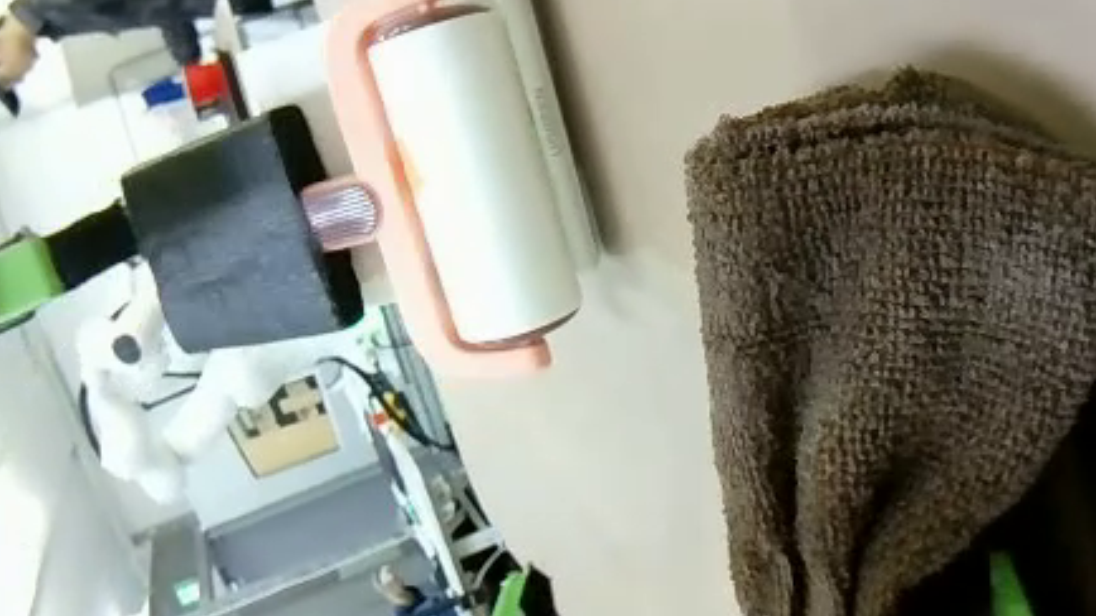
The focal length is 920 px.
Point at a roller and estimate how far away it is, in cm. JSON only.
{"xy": [465, 190], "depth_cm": 27.4}
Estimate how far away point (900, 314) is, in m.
0.126
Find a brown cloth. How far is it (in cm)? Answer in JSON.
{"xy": [953, 354], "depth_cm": 12.4}
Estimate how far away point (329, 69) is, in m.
0.278
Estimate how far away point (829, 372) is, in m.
0.134
